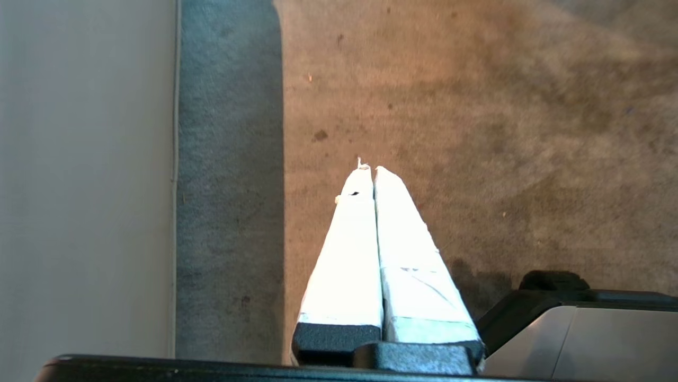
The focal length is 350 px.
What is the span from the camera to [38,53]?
25.5 cm

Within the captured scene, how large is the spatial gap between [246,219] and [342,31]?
400 mm

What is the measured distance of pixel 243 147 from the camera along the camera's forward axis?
64.8cm

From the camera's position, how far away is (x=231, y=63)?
2.148 feet

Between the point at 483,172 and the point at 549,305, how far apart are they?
0.307 meters

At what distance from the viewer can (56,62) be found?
269 millimetres

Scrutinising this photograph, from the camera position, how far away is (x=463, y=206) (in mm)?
635

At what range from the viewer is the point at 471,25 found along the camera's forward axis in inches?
25.44

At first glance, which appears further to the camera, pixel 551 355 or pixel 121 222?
pixel 551 355

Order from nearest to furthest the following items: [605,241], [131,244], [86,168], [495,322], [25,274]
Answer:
1. [25,274]
2. [86,168]
3. [131,244]
4. [495,322]
5. [605,241]

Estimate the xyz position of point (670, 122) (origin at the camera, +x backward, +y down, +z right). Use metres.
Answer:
(-0.629, -0.144, 0.613)

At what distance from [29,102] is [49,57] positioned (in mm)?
43

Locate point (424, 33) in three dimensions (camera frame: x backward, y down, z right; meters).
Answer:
(-0.648, -0.316, 0.165)

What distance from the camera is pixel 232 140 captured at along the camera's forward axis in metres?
0.649

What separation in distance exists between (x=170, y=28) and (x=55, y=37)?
0.221m

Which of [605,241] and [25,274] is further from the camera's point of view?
[605,241]

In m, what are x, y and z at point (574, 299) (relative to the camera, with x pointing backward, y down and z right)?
(-0.388, 0.112, 0.269)

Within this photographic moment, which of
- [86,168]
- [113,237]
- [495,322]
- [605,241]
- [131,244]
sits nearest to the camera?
[86,168]

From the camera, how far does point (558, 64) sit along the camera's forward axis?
0.639 metres

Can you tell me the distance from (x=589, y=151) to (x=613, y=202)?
0.334ft

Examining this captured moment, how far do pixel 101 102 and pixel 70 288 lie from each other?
0.167 m

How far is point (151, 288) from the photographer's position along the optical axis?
41.4 cm

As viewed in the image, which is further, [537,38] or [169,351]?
[537,38]
